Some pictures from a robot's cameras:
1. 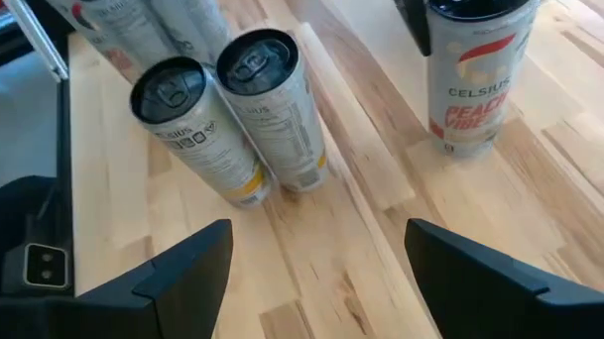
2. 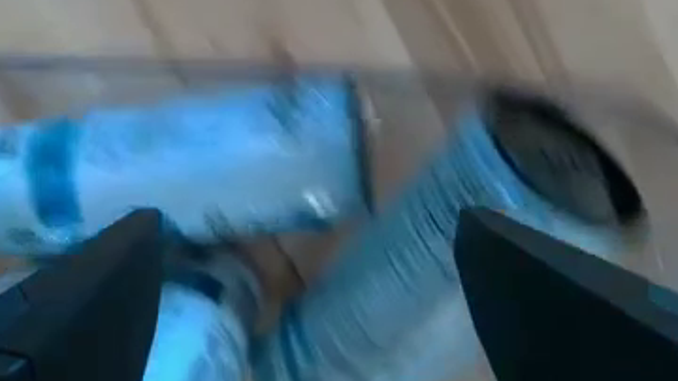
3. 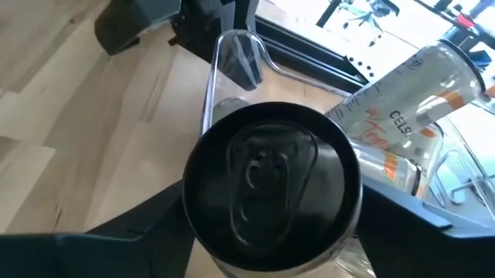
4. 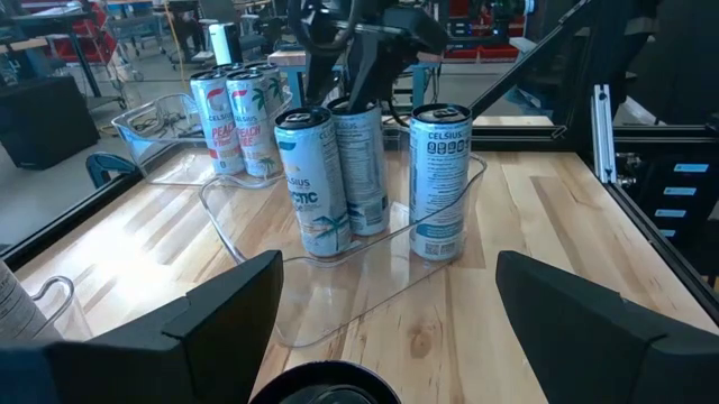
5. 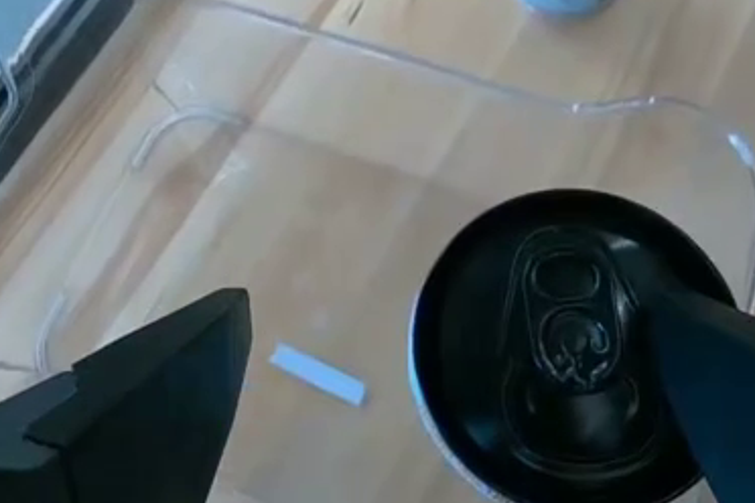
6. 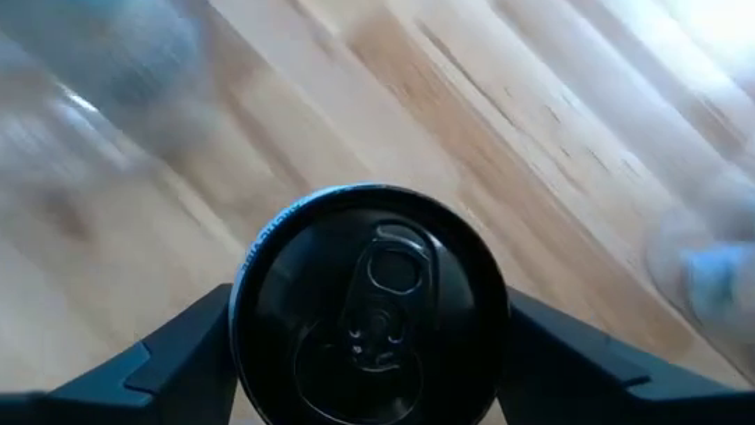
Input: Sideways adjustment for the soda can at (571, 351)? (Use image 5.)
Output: 1.8 cm right.
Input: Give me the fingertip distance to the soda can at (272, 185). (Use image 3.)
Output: 3.1 cm.
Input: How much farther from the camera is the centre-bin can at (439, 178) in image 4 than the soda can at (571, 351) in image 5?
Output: 23.8 cm.
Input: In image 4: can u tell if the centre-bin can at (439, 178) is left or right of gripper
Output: Right.
